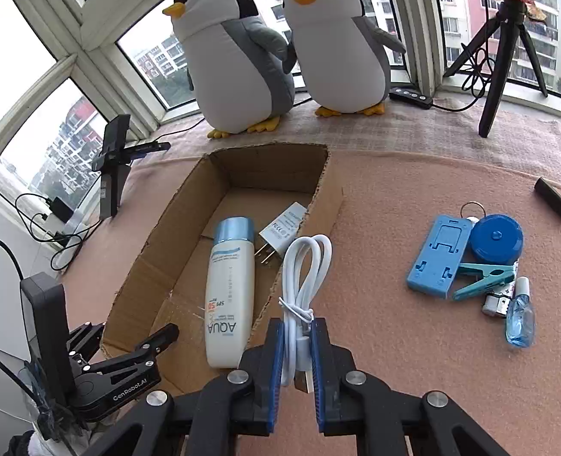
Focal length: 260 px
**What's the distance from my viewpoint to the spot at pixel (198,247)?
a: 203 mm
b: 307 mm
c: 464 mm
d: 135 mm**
b

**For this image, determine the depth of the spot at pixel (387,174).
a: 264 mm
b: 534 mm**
a

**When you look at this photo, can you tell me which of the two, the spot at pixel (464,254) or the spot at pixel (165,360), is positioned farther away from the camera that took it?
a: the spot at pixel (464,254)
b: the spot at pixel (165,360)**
b

